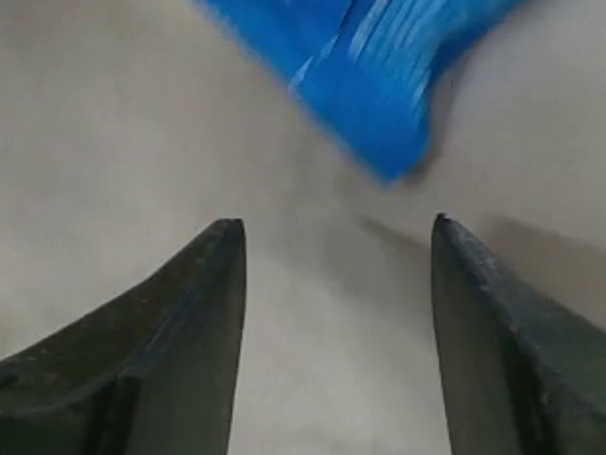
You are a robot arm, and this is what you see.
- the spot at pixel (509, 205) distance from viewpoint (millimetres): 158
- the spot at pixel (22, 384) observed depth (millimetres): 74
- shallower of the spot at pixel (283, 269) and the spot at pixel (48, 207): spot at pixel (283, 269)
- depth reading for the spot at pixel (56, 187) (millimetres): 214
